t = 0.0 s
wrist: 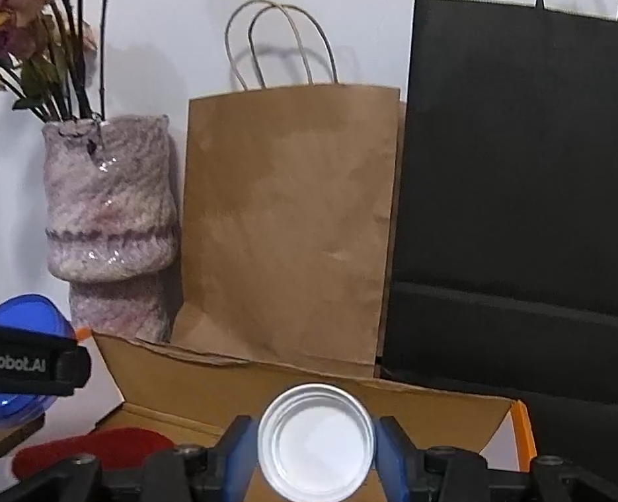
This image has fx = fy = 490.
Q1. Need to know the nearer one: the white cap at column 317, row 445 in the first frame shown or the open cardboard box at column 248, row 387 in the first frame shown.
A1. white cap

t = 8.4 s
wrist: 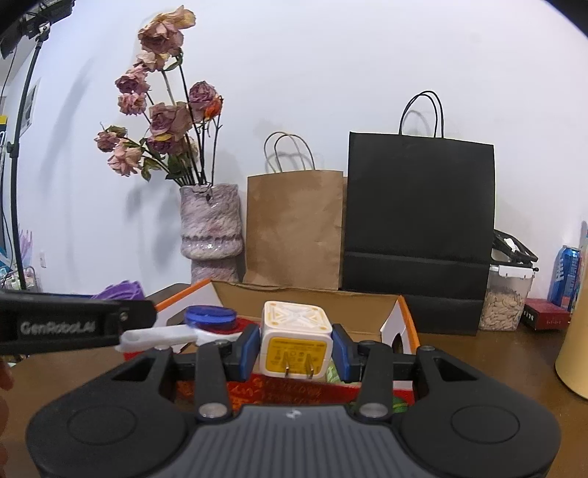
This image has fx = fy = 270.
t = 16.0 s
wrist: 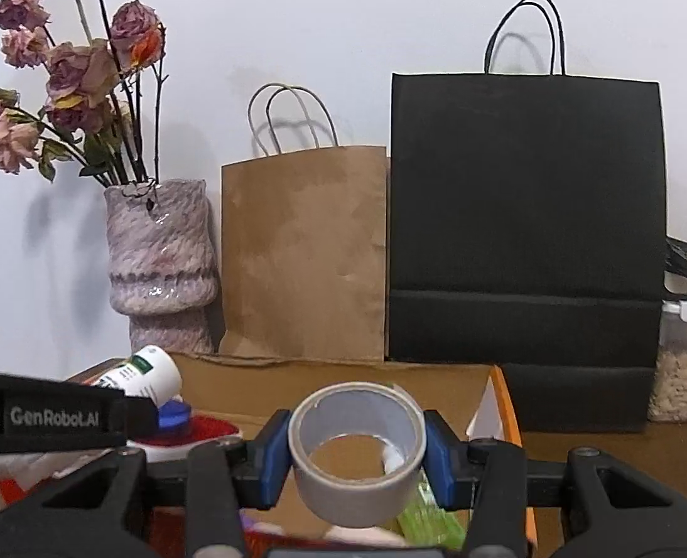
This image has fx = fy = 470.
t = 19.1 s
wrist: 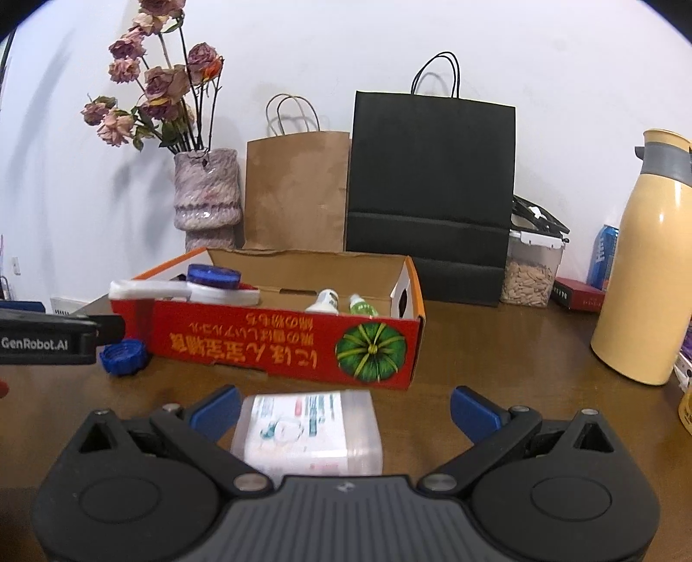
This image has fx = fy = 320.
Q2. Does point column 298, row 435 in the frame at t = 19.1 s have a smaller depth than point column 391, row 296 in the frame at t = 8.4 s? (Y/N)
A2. Y

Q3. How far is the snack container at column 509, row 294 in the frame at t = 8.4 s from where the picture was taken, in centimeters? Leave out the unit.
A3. 37.0

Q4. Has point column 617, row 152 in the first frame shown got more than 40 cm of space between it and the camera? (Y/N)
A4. N

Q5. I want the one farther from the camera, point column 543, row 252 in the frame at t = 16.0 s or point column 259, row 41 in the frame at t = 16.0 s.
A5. point column 259, row 41 in the frame at t = 16.0 s

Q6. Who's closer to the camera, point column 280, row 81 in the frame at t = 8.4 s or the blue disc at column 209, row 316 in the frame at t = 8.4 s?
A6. blue disc at column 209, row 316 in the frame at t = 8.4 s

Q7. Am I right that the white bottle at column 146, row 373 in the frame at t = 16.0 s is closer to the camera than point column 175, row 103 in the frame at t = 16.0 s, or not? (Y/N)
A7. Y

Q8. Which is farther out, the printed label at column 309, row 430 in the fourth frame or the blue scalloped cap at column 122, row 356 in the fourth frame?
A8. blue scalloped cap

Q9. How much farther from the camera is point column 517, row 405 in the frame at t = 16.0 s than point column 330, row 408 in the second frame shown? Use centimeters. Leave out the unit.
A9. 33.3

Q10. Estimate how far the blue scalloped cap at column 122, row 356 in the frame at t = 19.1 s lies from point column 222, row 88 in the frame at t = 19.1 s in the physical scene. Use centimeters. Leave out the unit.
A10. 57.5

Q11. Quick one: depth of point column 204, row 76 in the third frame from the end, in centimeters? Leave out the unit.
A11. 54.5

